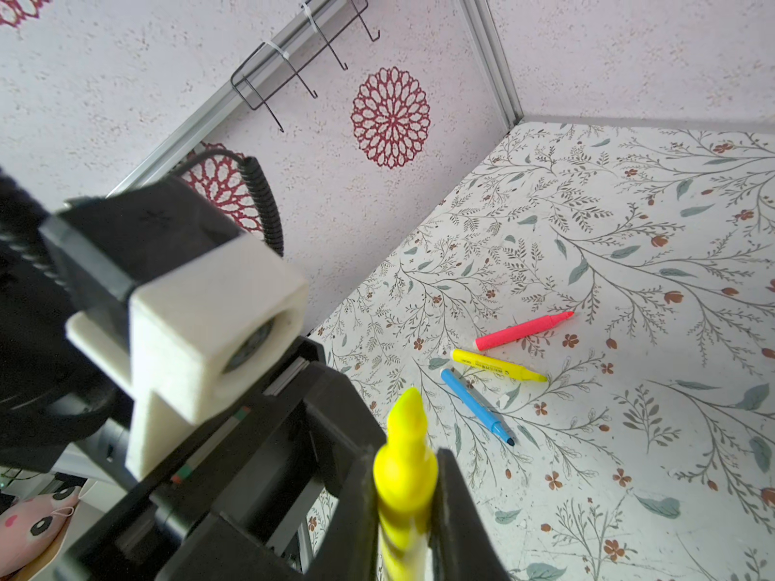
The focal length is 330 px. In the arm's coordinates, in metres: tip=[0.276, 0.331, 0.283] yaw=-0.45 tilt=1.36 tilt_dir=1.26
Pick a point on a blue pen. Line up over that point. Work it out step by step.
Blue pen: pixel (477, 407)
Where the gripper would land: (402, 467)
Offset right in the picture ≈ -0.058 m, after correcting for the viewing angle (in raw pixels, the point is right of the landing spot)
Offset up in the picture ≈ 0.150 m
Picture right, in the arm's axes = (cos(yaw), sin(yaw)) = (cos(-0.45), sin(-0.45)) = (0.900, -0.435)
Picture up, in the arm's axes = (-sin(yaw), cos(yaw)) = (0.435, 0.900)
Move = offset right × picture right + offset up × picture up = -0.058 × (0.900, -0.435) + 0.150 × (0.435, 0.900) = (0.013, 0.160) m
New position = tip + move = (0.276, 0.331) + (0.013, 0.160) = (0.289, 0.491) m
Length of the move = √(0.013² + 0.160²) = 0.161 m
Lined up already (within 0.02 m)? 0.161 ≥ 0.02, so no
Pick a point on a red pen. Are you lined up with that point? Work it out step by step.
Red pen: pixel (523, 332)
Where the gripper would land: (402, 467)
Offset right in the picture ≈ 0.016 m
Offset up in the picture ≈ 0.217 m
Picture right, in the arm's axes = (cos(yaw), sin(yaw)) = (cos(-0.45), sin(-0.45)) = (0.900, -0.435)
Picture up, in the arm's axes = (-sin(yaw), cos(yaw)) = (0.435, 0.900)
Move = offset right × picture right + offset up × picture up = 0.016 × (0.900, -0.435) + 0.217 × (0.435, 0.900) = (0.109, 0.188) m
New position = tip + move = (0.276, 0.331) + (0.109, 0.188) = (0.385, 0.519) m
Length of the move = √(0.109² + 0.188²) = 0.217 m
Lined up (within 0.02 m)? 0.217 ≥ 0.02, so no
